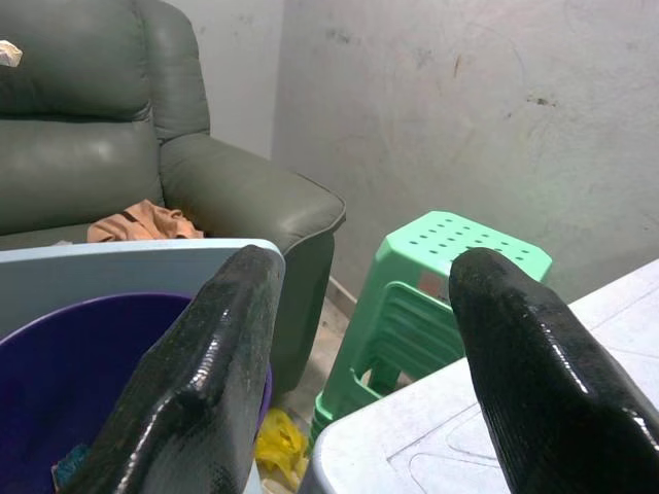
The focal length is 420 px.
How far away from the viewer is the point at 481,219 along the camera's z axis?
37.52 inches

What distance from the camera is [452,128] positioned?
97.1 centimetres

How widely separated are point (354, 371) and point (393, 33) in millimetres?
842

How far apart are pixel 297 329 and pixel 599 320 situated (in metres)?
0.68

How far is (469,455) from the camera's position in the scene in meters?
0.19

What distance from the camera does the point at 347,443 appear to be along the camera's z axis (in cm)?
18.5

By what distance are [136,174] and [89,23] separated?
0.34m

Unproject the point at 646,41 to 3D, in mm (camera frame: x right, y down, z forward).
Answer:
(530, -332, 682)

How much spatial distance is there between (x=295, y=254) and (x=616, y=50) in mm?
678

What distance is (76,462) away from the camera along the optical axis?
511 mm

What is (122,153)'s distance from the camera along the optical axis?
1002 millimetres

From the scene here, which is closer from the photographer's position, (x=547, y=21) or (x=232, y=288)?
(x=232, y=288)

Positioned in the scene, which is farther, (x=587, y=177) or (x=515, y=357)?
(x=587, y=177)

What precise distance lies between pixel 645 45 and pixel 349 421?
2.702 feet

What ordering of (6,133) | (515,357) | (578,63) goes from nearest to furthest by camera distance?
(515,357) → (578,63) → (6,133)

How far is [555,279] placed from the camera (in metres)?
0.85

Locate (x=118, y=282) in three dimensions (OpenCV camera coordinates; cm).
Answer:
(-25.5, 5.0, 50.2)

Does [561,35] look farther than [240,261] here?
Yes

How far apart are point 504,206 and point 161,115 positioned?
0.89 m

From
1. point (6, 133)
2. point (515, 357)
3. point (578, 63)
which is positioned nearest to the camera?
point (515, 357)

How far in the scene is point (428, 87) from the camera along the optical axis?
100.5cm

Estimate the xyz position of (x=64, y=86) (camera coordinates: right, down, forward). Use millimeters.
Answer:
(-587, -345, 914)

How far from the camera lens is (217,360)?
6.0 centimetres
